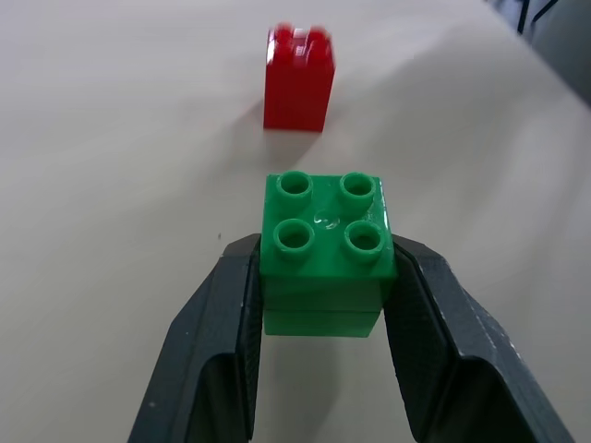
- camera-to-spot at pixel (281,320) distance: 9 cm
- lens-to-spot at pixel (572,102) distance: 23 cm
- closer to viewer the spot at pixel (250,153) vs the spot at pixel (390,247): The spot at pixel (390,247)
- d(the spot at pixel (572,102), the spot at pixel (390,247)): 23 cm
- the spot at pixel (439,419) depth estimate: 6 cm
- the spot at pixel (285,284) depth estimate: 8 cm
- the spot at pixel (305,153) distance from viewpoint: 18 cm
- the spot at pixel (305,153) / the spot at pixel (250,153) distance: 3 cm
